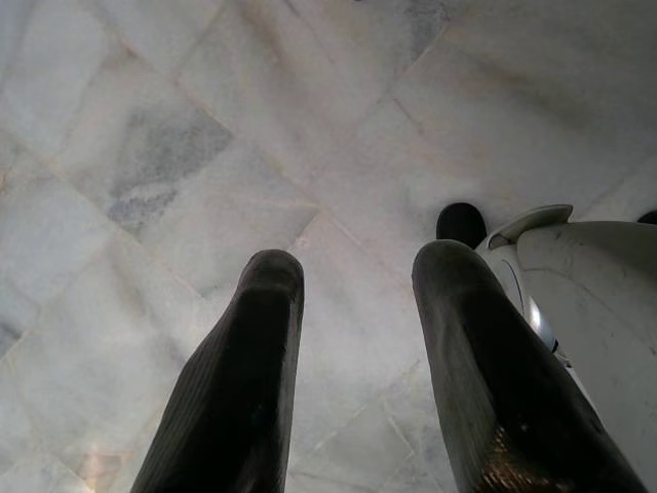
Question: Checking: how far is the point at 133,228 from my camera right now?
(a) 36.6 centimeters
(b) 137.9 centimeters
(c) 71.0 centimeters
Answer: c

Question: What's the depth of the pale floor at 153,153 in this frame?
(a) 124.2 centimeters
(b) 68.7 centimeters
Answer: b

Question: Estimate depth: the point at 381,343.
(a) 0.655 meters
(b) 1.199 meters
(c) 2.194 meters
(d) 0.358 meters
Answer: a

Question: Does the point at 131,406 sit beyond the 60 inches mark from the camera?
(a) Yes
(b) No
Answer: b

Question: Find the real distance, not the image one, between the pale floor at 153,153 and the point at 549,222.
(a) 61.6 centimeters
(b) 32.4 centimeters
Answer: a

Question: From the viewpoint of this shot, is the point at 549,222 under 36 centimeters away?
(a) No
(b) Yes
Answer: b

